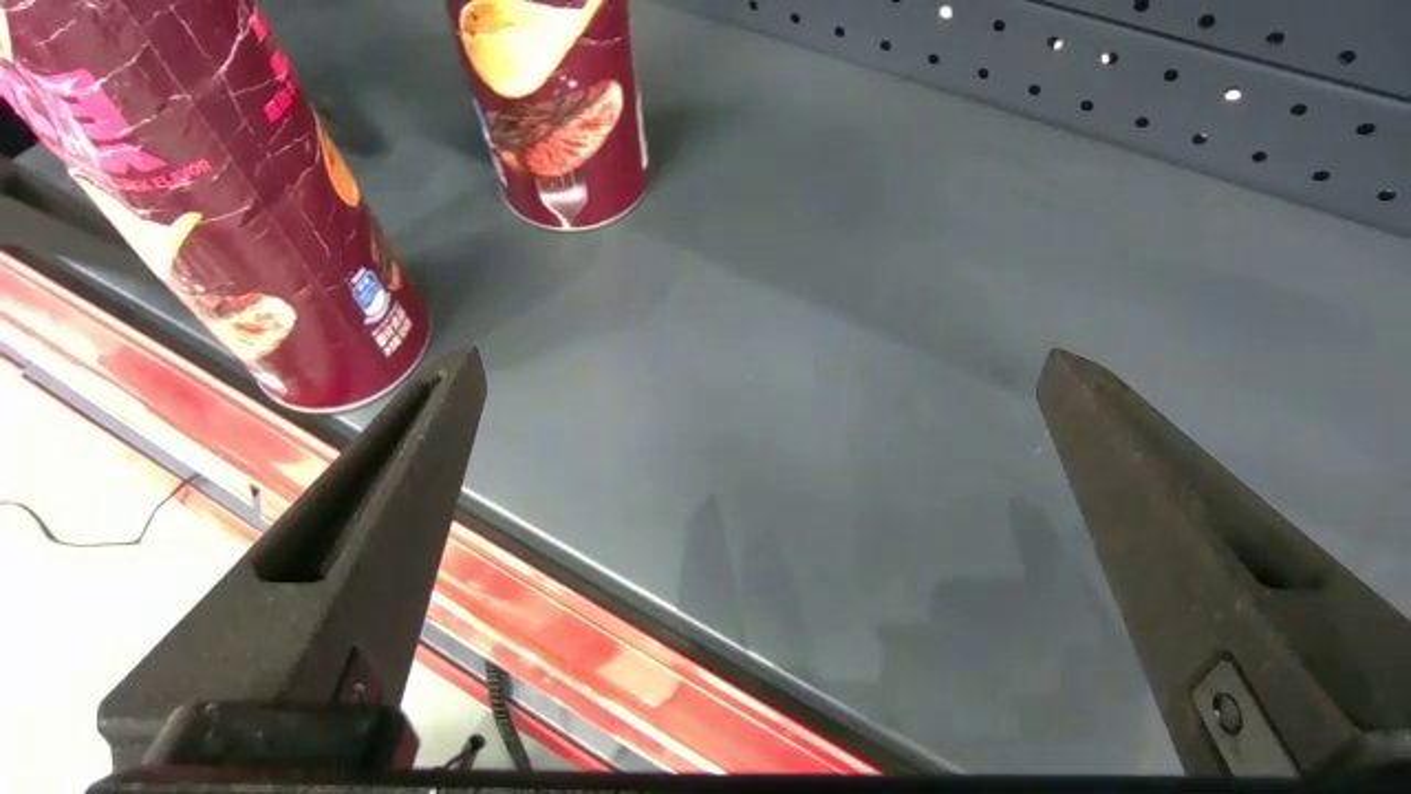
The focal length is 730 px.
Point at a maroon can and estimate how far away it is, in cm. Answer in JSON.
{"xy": [545, 47], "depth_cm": 23.6}
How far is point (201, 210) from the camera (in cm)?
17.4
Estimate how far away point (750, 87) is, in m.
0.35
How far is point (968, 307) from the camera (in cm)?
27.6
